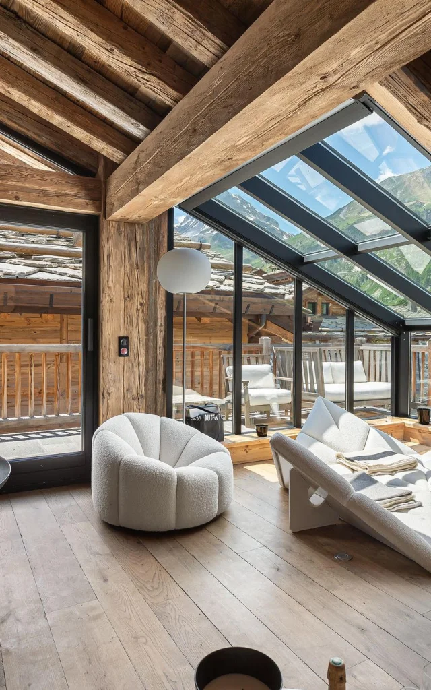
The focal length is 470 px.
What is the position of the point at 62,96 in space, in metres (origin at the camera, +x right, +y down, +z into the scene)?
(-1.10, -1.79, 3.41)

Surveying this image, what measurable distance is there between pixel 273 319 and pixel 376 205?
69.4 inches

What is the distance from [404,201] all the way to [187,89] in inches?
74.8

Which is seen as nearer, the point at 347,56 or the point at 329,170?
the point at 347,56

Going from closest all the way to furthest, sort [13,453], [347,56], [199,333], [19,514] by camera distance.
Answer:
1. [347,56]
2. [19,514]
3. [13,453]
4. [199,333]

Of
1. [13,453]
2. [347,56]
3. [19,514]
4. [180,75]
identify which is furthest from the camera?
[13,453]

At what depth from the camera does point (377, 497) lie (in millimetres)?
2965

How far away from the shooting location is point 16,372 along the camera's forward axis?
421cm

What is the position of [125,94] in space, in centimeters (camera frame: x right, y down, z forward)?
(-58, -163, 307)

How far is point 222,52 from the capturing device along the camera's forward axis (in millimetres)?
2305

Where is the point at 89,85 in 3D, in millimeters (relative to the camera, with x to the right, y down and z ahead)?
(-796, -1641, 2994)

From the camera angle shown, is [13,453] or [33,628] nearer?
[33,628]

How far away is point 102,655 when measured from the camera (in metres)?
1.81

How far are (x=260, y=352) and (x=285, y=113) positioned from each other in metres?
3.05

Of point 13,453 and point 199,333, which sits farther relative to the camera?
point 199,333

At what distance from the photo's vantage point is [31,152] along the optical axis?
158 inches

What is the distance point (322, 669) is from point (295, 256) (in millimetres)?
3946

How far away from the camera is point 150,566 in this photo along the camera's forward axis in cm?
252

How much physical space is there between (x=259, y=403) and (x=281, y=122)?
3.25 metres

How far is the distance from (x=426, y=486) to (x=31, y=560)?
2.60m

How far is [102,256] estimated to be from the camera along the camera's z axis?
3945 mm

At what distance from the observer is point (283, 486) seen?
3781 mm

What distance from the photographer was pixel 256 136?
2375 millimetres
